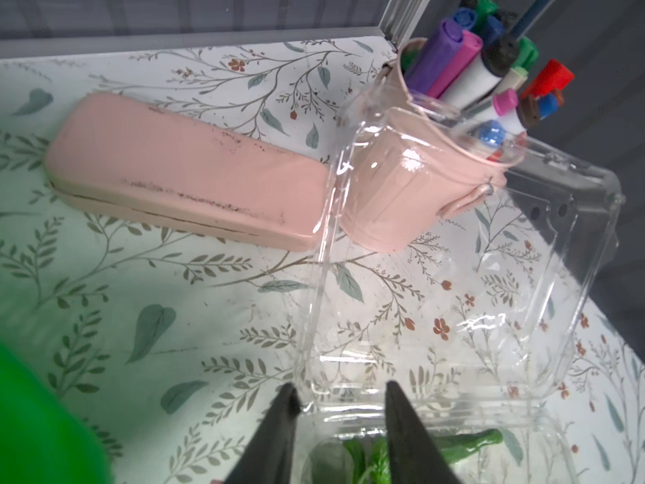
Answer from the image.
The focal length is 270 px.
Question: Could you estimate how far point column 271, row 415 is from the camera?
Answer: It's roughly 7.8 cm from the lens.

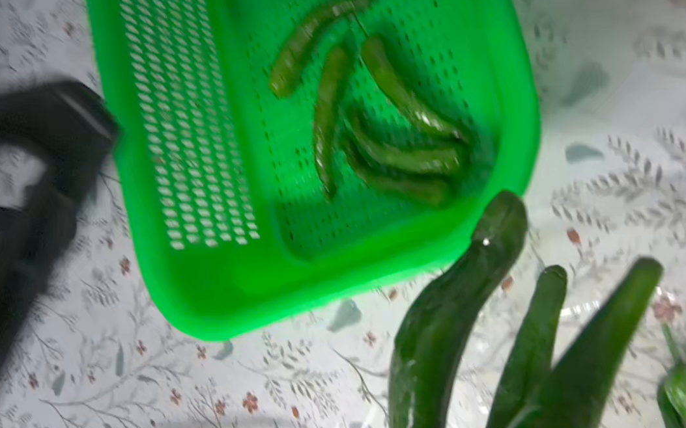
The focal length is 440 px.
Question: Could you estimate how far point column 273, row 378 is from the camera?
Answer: It's roughly 37.5 cm from the lens.

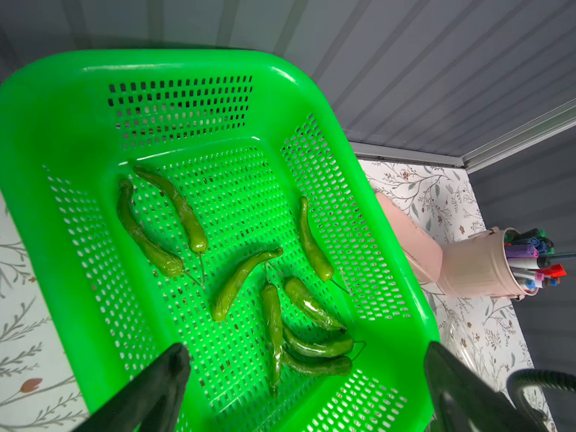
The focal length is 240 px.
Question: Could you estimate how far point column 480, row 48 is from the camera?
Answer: It's roughly 28.9 cm from the lens.

